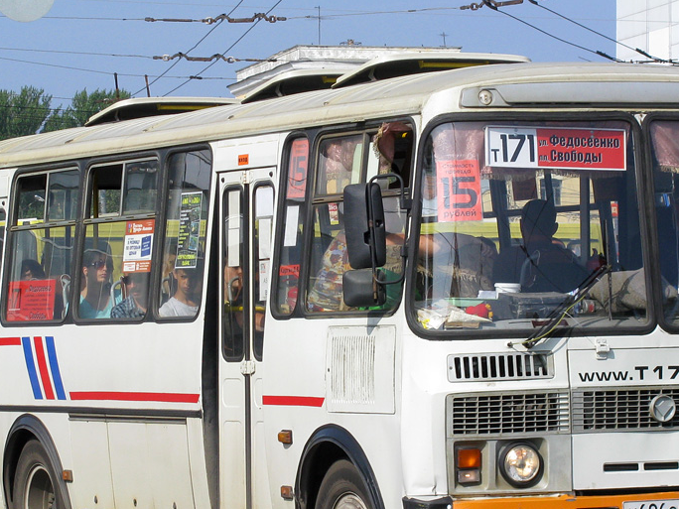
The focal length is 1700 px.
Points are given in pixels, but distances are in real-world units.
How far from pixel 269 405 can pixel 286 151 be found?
141 cm

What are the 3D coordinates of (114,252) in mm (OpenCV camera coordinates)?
(-1451, -12, 11033)

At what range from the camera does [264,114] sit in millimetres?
9904

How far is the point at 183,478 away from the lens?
1018 cm

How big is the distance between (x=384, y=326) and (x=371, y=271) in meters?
0.28

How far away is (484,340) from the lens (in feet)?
26.2

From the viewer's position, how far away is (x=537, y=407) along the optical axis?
7998 mm

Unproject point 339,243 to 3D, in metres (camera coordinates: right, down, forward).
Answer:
(0.00, -0.06, 8.92)

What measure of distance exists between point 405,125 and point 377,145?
0.22 meters

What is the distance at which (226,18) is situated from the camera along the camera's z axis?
26.0 m

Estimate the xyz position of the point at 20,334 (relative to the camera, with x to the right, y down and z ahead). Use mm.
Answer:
(-2221, 560, 11897)

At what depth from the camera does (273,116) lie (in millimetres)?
9698

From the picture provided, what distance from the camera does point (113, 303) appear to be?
10976mm

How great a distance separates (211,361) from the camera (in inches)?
391

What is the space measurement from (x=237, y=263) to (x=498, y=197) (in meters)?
2.18

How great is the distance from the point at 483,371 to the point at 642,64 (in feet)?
7.21

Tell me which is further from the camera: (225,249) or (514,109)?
(225,249)

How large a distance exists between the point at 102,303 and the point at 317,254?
2.47 metres

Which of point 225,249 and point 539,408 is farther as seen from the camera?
point 225,249

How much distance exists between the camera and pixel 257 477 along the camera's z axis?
9576mm
